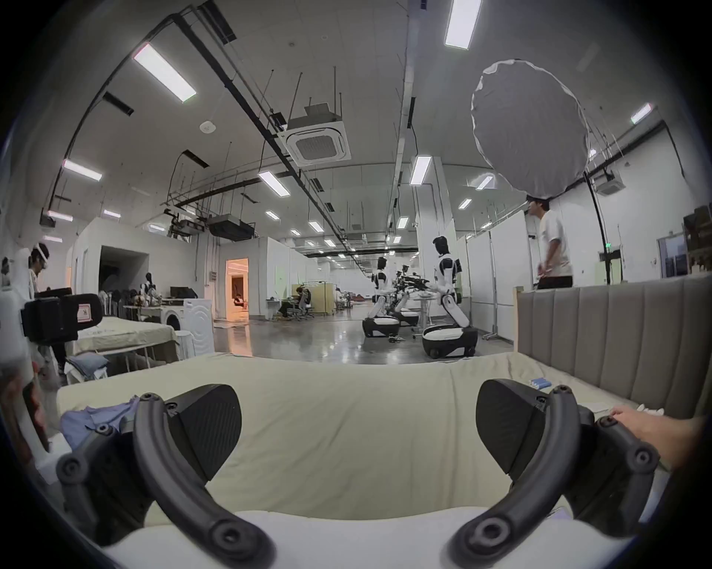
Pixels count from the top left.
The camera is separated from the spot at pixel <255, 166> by 5.680 metres.
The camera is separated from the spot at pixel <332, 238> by 9.061 metres.
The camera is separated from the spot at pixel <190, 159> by 4.564 metres.
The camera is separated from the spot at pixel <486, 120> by 0.887 metres.
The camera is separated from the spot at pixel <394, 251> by 8.333 metres.
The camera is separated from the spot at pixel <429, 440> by 0.410 metres.
